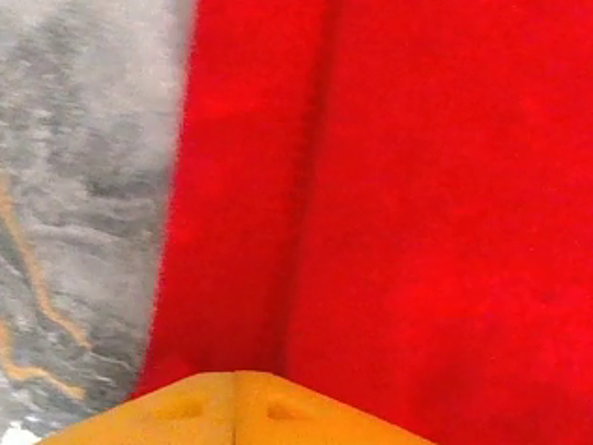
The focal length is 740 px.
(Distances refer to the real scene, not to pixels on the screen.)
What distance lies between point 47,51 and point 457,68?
2.32 inches

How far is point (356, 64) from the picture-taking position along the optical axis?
104 mm

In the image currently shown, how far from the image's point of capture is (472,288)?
0.112 meters

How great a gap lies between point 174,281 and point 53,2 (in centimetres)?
4.5

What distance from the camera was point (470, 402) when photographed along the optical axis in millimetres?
116

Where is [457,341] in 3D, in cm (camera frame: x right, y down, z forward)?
(2.3, 1.7, 11.3)

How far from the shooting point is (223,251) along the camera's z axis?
109mm

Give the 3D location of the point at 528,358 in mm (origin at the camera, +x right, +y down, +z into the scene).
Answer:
(34, 20, 115)

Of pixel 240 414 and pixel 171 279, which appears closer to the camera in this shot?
pixel 240 414

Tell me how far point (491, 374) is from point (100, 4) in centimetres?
7.9

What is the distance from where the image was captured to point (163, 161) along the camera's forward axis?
4.21 inches

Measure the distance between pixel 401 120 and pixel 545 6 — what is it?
25mm

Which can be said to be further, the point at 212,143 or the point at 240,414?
the point at 212,143

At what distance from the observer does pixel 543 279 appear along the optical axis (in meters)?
0.112

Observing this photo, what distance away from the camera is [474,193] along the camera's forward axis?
0.357ft

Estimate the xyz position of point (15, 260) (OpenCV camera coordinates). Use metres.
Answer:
(-0.043, 0.006, 0.110)

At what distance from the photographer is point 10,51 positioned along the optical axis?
0.101m

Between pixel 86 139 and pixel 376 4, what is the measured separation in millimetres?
46

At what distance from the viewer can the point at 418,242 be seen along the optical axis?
110 mm

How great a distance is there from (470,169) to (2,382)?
0.258 ft

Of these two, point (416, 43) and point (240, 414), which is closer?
point (240, 414)
